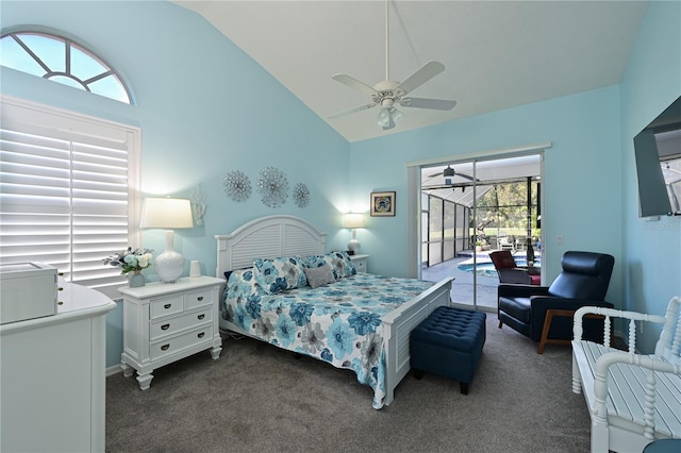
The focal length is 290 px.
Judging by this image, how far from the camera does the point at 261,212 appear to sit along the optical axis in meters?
3.98

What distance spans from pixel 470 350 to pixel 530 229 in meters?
2.84

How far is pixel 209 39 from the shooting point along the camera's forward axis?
11.1 feet

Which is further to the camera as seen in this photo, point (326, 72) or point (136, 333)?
point (326, 72)

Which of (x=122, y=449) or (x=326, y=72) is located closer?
(x=122, y=449)

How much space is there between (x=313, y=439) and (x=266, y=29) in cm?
407

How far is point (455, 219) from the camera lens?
18.4 ft

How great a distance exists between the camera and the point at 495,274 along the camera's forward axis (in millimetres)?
5035

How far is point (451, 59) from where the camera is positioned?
3.41m

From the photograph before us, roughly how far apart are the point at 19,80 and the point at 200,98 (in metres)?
1.43

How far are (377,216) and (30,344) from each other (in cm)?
470

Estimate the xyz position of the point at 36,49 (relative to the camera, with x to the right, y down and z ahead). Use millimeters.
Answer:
(-2446, -1427, 2330)

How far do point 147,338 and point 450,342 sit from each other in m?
2.44

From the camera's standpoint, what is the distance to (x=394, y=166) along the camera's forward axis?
17.0 feet

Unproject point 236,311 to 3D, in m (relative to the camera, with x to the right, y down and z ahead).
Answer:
(-1.12, 0.91, 3.12)

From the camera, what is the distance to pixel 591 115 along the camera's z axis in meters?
3.60

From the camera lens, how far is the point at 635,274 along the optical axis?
3.01 m

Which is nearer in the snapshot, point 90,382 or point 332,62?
point 90,382

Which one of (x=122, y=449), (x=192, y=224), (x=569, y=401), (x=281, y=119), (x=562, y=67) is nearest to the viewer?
(x=122, y=449)

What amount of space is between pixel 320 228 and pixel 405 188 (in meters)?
1.63

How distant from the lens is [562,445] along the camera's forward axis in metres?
1.75

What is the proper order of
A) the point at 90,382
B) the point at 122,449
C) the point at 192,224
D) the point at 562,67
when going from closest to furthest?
the point at 90,382 → the point at 122,449 → the point at 192,224 → the point at 562,67

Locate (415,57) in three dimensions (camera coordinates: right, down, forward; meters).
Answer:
(0.89, -2.00, 3.42)
